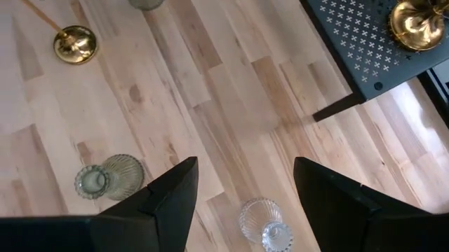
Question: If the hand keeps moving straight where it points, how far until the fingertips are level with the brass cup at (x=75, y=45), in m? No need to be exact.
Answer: Approximately 0.29 metres.

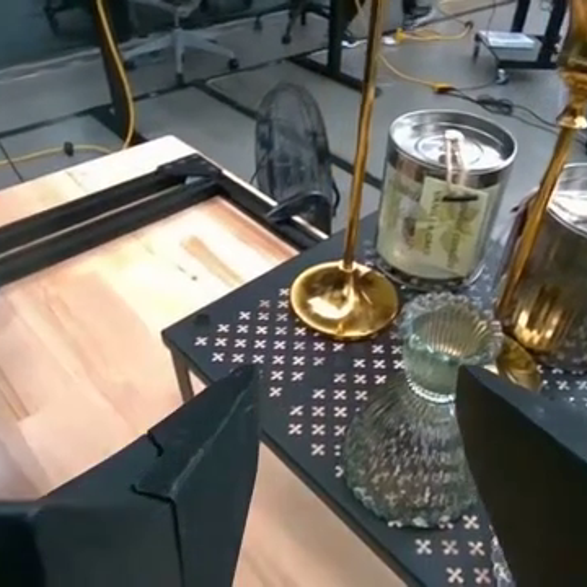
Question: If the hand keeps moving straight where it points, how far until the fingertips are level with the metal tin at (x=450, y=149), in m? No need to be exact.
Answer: Approximately 0.22 metres.

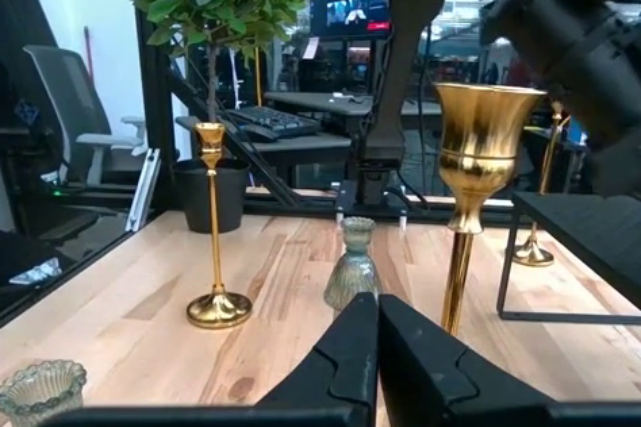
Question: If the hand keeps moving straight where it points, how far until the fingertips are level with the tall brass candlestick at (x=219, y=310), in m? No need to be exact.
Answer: Approximately 0.30 metres.

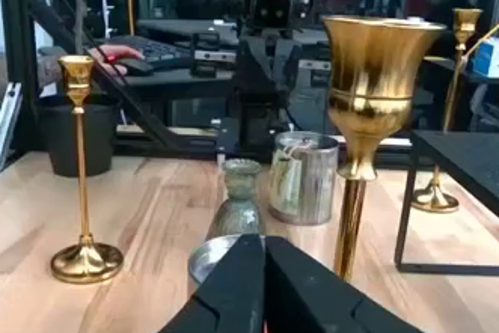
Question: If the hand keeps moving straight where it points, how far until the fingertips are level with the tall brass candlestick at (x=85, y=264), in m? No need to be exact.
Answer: Approximately 0.30 metres.

